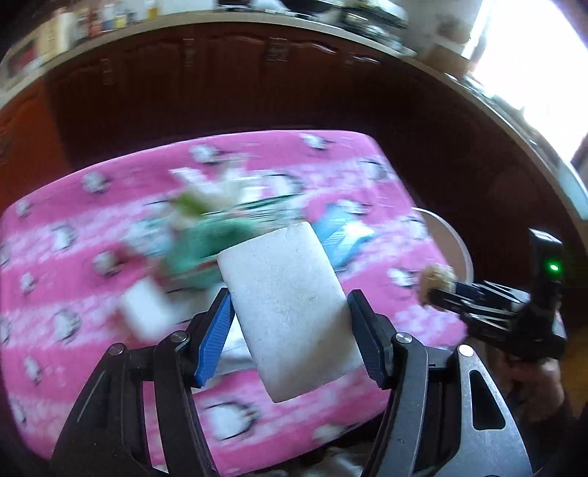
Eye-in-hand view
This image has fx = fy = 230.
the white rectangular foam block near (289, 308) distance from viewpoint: 0.109 meters
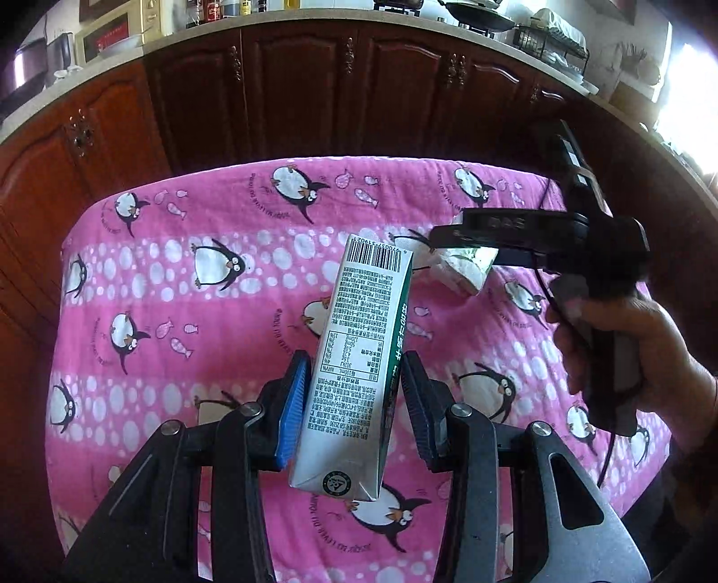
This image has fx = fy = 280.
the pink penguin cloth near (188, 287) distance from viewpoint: 0.217 meters
